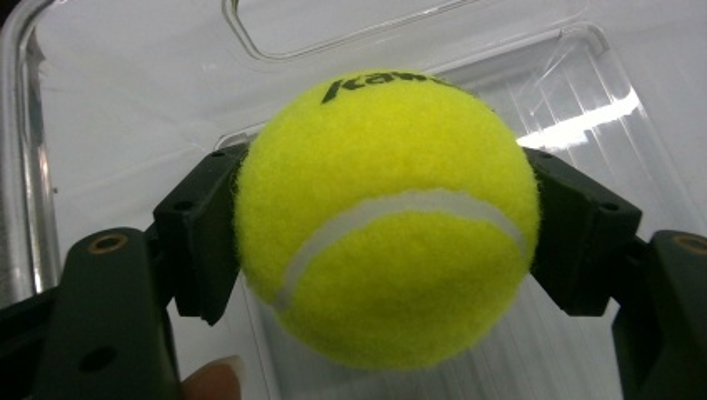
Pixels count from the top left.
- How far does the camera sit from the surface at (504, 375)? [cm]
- The surface at (504, 375) sits about 11.1 centimeters away.
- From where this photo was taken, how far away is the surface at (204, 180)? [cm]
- About 8.6 centimeters from the camera.
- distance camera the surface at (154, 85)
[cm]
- Roughly 15.2 centimeters.
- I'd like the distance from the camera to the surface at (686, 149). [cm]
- Roughly 11.9 centimeters.
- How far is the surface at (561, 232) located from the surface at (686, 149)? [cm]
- About 7.5 centimeters apart.
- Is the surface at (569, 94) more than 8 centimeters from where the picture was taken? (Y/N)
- Y
